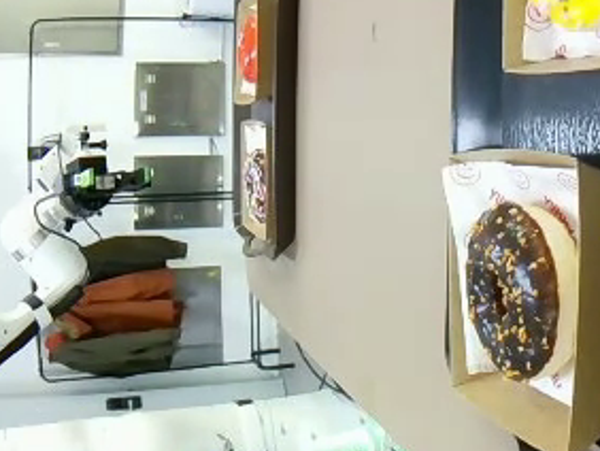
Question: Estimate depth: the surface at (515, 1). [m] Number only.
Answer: 0.37

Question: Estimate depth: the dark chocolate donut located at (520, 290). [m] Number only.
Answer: 0.37

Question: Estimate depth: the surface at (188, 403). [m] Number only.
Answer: 4.44

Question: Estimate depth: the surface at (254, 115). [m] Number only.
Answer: 1.06

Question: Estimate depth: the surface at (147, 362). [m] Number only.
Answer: 4.30

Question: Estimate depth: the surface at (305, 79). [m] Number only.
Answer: 0.89

